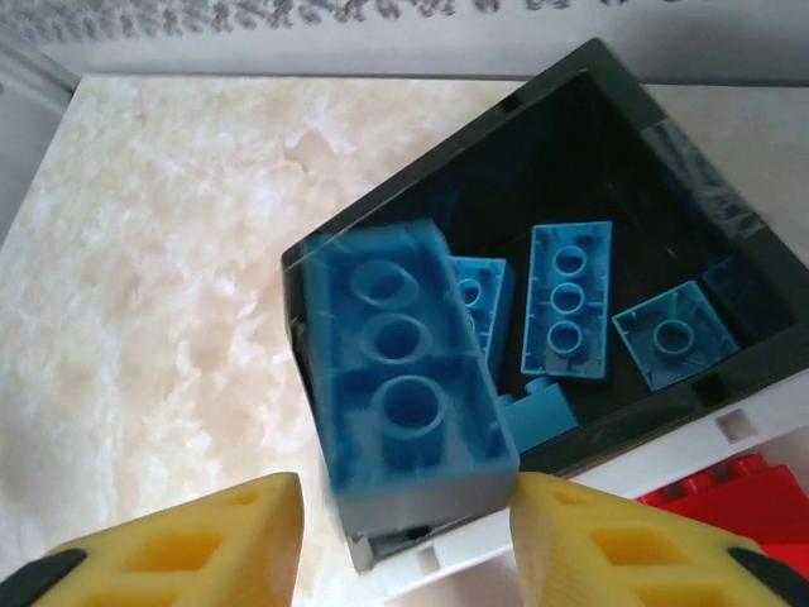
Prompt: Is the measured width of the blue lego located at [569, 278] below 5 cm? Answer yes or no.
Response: Yes.

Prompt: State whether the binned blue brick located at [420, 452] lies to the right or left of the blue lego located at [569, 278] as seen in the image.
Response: Left.

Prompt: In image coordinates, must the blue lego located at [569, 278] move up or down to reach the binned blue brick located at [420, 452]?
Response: Down.

